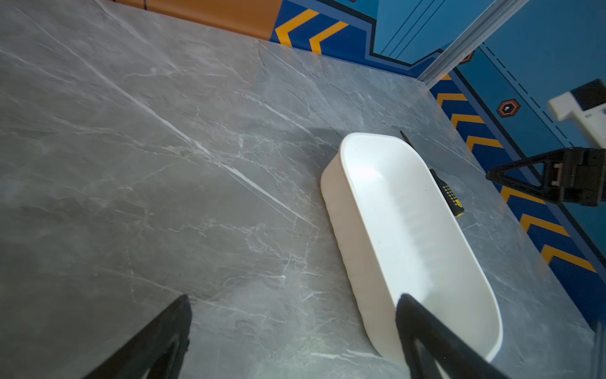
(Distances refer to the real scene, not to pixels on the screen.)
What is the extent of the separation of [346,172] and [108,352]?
0.750ft

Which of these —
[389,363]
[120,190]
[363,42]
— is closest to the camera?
[120,190]

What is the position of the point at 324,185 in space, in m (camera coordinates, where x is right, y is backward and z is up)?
(0.033, -0.267, 0.001)

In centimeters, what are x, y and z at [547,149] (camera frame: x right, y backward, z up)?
(67.8, -57.6, 9.4)

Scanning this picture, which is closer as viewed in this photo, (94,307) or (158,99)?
(94,307)

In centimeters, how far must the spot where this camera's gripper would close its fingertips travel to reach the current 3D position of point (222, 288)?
11.5

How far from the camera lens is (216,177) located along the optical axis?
225 mm

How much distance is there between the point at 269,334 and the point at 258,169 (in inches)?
6.18

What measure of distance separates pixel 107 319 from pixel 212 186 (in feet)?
0.394

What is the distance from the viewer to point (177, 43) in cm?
28.5

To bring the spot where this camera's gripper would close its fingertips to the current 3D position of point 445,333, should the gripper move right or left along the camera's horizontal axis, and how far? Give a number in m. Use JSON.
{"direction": "right", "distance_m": 0.050}

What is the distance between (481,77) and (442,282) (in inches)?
27.27

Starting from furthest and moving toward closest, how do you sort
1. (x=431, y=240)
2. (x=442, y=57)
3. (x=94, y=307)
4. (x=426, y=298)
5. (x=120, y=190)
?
(x=442, y=57)
(x=431, y=240)
(x=426, y=298)
(x=120, y=190)
(x=94, y=307)

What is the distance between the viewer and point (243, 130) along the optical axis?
10.59 inches

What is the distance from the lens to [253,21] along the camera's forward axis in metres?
0.380

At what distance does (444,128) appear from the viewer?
1.957ft

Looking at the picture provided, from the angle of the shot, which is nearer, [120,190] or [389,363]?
[120,190]

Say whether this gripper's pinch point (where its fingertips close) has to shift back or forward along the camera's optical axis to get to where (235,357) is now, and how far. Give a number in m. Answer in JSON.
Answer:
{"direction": "forward", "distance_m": 0.073}

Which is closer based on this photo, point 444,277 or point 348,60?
point 444,277

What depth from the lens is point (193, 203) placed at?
0.203 m

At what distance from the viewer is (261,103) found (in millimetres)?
306

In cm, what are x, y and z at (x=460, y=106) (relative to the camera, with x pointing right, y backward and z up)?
(54.6, -71.3, 25.3)

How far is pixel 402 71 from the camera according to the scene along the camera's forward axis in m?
0.666

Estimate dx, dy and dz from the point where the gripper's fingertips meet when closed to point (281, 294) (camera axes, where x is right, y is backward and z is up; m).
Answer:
(-0.016, -0.109, -0.045)

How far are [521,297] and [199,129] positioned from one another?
0.609m

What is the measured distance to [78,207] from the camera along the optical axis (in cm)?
16.3

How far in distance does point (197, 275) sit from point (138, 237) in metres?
0.055
